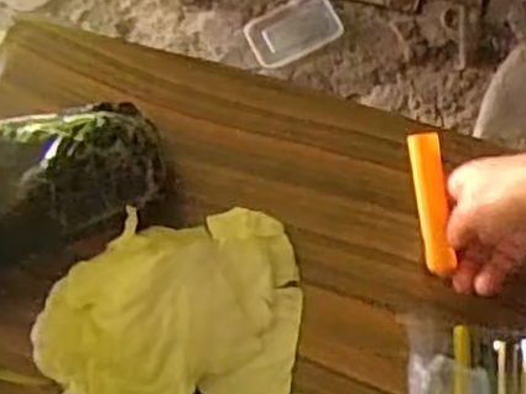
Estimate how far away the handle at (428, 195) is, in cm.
59.3
